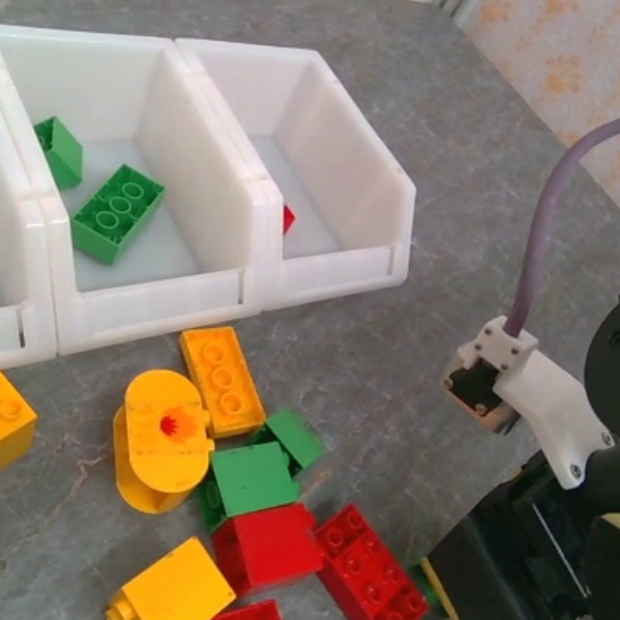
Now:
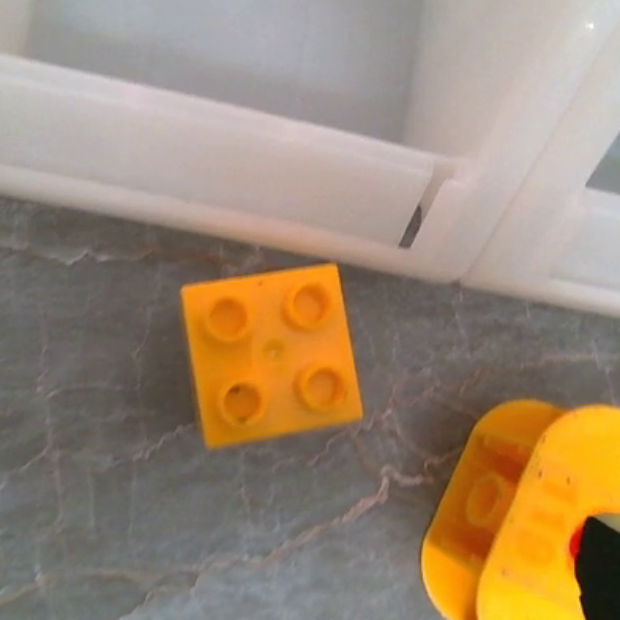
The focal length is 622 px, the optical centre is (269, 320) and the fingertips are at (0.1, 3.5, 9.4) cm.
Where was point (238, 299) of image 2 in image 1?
out of view
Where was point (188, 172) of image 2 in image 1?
out of view
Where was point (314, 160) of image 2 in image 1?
out of view
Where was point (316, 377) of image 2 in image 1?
[6, 406]
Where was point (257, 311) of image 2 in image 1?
out of view
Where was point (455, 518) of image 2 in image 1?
[121, 461]
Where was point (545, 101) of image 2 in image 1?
[39, 271]
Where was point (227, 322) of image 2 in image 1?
out of view
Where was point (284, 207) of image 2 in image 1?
out of view
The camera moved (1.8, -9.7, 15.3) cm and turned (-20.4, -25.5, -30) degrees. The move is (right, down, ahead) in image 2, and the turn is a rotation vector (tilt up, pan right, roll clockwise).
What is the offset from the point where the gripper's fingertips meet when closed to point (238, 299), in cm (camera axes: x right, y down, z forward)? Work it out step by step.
Match in image 1: out of view, so can't triangulate
Depth by eye ≈ 11.8 cm
Right of the camera = (x - centre x) · depth / focal length = (238 - 269) · 11.8 / 622 = -0.6 cm
Down from the camera = (y - centre y) · depth / focal length = (299 - 320) · 11.8 / 622 = -0.4 cm
Offset = (right, down, depth) - fingertips = (-0.6, -0.4, 11.8) - (0.1, 3.5, 9.4) = (-0.7, -3.9, 2.4) cm
Between the fingers? no
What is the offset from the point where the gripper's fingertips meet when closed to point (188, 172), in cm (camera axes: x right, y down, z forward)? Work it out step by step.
Match in image 1: out of view, so can't triangulate
Depth by eye ≈ 12.2 cm
Right of the camera = (x - centre x) · depth / focal length = (188 - 269) · 12.2 / 622 = -1.6 cm
Down from the camera = (y - centre y) · depth / focal length = (172 - 320) · 12.2 / 622 = -2.9 cm
Offset = (right, down, depth) - fingertips = (-1.6, -2.9, 12.2) - (0.1, 3.5, 9.4) = (-1.7, -6.4, 2.8) cm
Between the fingers? no
